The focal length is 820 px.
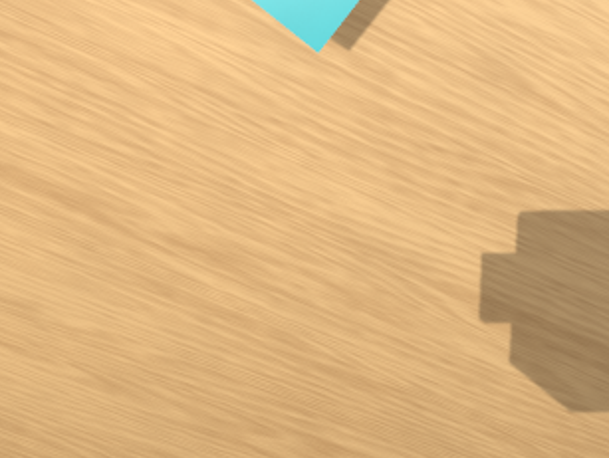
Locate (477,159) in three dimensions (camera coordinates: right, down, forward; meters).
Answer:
(0.082, -0.033, 0.384)

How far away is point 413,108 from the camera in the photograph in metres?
0.376

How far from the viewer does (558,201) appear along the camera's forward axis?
0.389 m

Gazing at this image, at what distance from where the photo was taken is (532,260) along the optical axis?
402mm

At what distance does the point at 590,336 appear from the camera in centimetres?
41.7

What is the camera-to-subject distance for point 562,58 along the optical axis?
0.363 meters

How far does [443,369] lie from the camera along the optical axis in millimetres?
429

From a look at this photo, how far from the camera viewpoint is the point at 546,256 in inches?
15.78

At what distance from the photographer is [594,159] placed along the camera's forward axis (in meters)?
0.380

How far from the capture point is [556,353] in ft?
1.384
